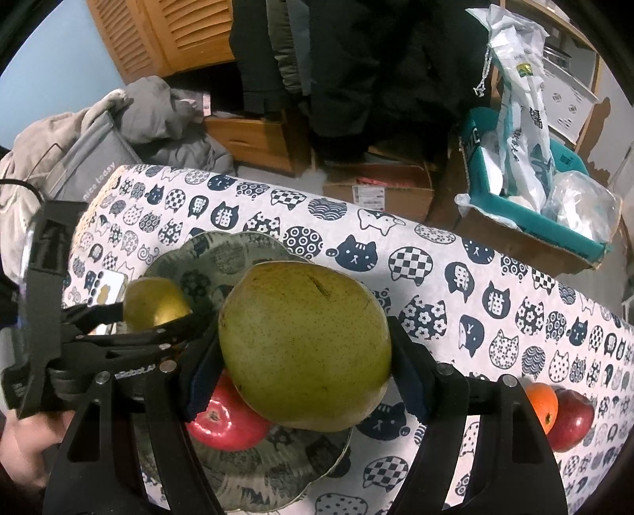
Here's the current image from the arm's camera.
(1) camera to point (498, 243) distance pls
Use centimeters. A rough figure will do. Digits only.
Solution: 32
(2) camera to point (186, 231) distance pls
Use centimeters. A rough figure will do. Digits only.
Solution: 28
(3) camera to point (394, 197) distance pls
Use centimeters. A rough figure will do. Digits only.
Solution: 54
(4) camera to point (375, 321) distance pls
Use centimeters. A rough figure will do. Digits only.
Solution: 8
(5) camera to point (337, 218) distance pls
Use centimeters. A rough figure will do. Digits only.
Solution: 24
